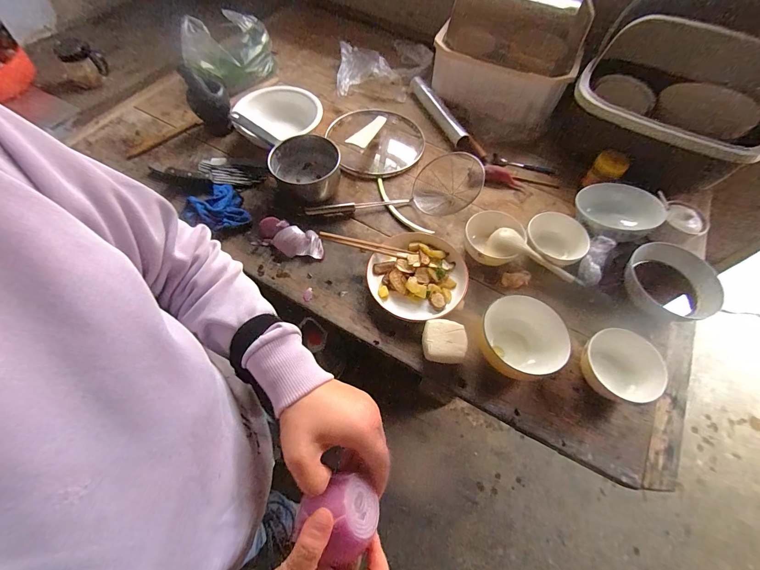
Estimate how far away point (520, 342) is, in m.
0.584
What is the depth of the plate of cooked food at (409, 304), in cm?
71.1
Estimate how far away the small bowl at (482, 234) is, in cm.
74.2
